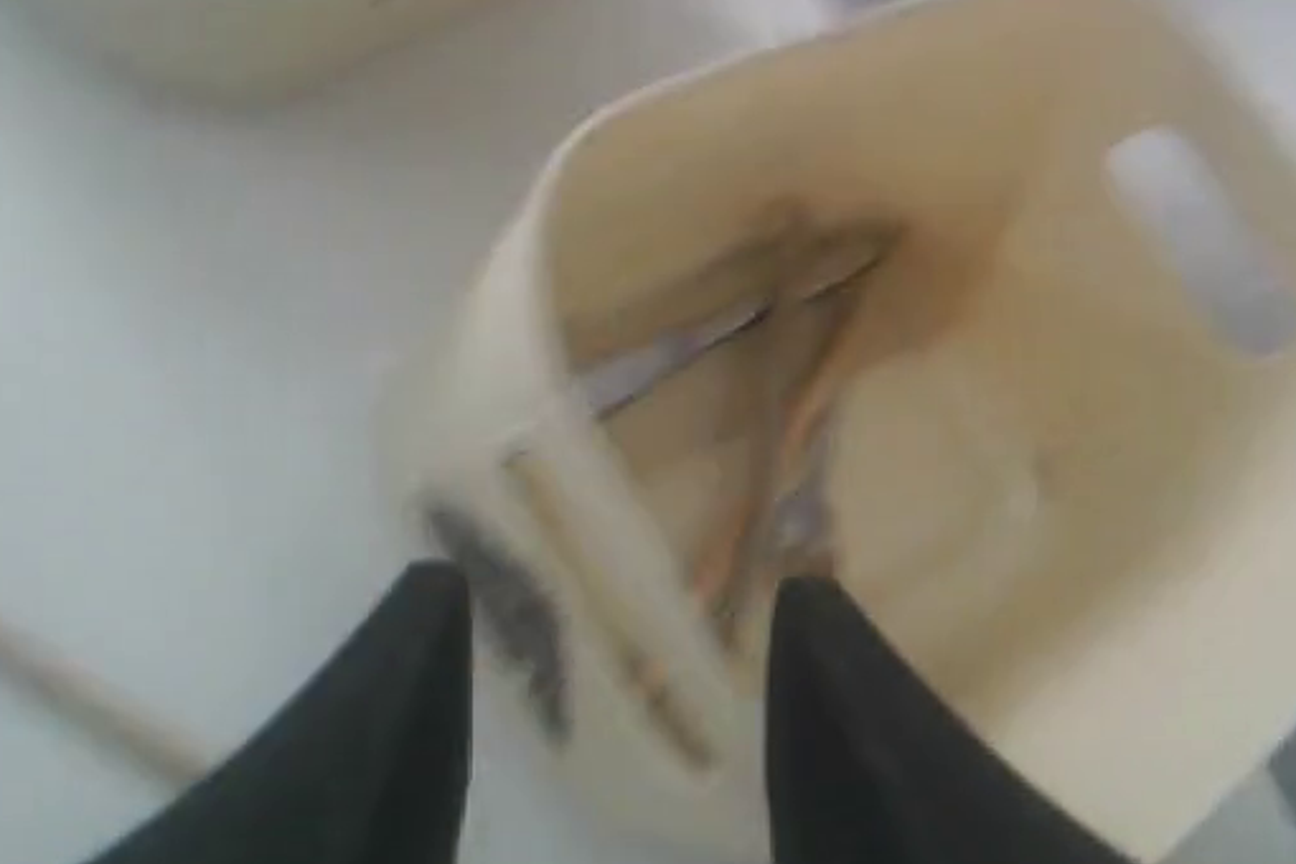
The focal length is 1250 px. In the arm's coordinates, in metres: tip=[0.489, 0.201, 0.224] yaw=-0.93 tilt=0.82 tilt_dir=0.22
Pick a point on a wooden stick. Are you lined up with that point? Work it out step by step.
Wooden stick: at (753, 471)
Where the gripper would land if it went straight down: (266, 789)
Gap right in the picture ≈ 0.134 m
Gap up in the picture ≈ 0.096 m
Picture right, in the arm's axes = (cos(yaw), sin(yaw)) = (cos(-0.93), sin(-0.93)) = (0.598, -0.802)
Picture up, in the arm's axes = (-sin(yaw), cos(yaw)) = (0.802, 0.598)
Move = gap right × picture right + gap up × picture up = 0.134 × (0.598, -0.802) + 0.096 × (0.802, 0.598) = (0.157, -0.050) m
Goal = tip + move = (0.489, 0.201) + (0.157, -0.050) = (0.646, 0.151) m
Distance to move = √(0.157² + (-0.050)²) = 0.165 m
Lined up (within 0.02 m)? 0.165 ≥ 0.02, so no
